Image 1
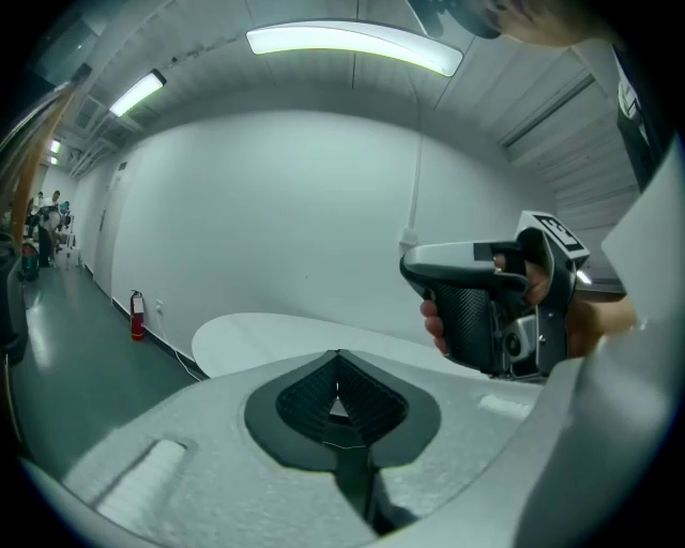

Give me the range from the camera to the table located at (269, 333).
approx. 22.9 in

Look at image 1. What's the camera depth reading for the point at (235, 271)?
approx. 35.9 in

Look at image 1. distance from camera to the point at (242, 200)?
approx. 35.7 in

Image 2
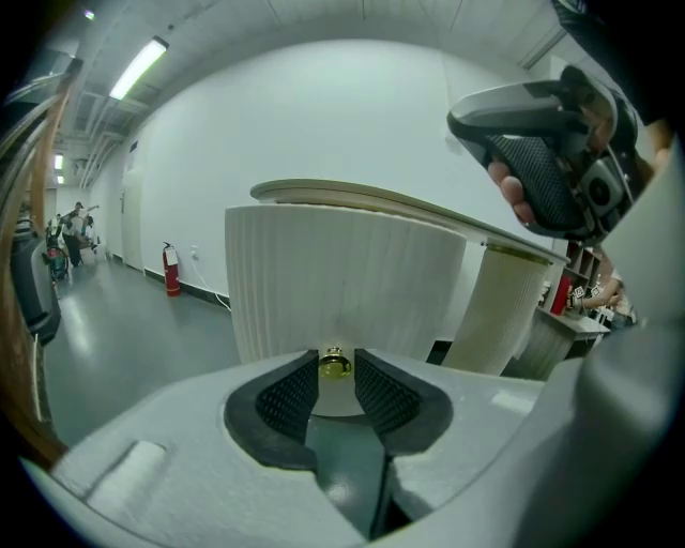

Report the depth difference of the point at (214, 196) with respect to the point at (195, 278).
approx. -8.6 in

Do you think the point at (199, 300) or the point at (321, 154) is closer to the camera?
the point at (321, 154)

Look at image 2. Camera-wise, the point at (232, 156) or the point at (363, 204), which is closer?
the point at (363, 204)

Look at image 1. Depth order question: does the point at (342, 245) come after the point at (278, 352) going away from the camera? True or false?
true

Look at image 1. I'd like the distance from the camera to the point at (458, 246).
approx. 4.6 in

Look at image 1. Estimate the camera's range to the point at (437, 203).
approx. 35.4 in

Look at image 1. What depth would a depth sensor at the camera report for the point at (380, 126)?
approx. 35.3 in

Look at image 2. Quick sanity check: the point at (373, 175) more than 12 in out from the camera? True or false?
true

